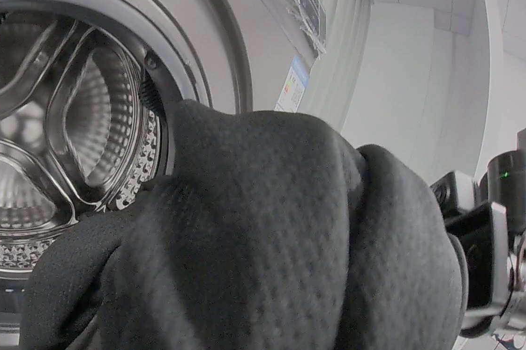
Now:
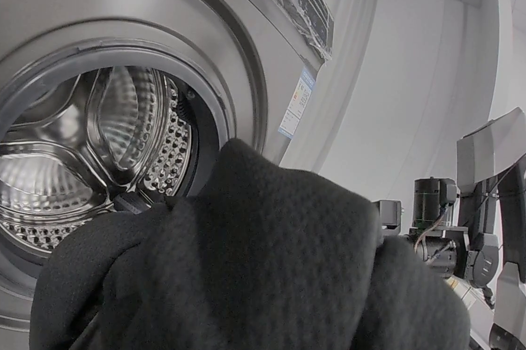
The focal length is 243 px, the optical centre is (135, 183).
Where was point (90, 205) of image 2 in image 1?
[52, 224]
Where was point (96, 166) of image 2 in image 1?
[61, 178]
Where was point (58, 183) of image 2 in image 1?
[19, 195]
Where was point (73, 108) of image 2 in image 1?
[35, 107]
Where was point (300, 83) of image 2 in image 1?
[291, 75]
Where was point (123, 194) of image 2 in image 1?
[90, 213]
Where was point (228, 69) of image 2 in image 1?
[198, 36]
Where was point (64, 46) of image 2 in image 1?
out of view
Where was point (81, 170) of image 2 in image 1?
[42, 180]
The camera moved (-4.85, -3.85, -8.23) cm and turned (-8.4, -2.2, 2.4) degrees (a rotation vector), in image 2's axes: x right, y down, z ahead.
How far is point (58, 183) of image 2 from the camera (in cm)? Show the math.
Match in image 1: (19, 195)
Lens distortion: too large to triangulate
Depth by eye ≈ 56.3 cm
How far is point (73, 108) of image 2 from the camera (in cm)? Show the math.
Match in image 1: (35, 107)
Lens distortion: too large to triangulate
Depth by eye ≈ 48.8 cm
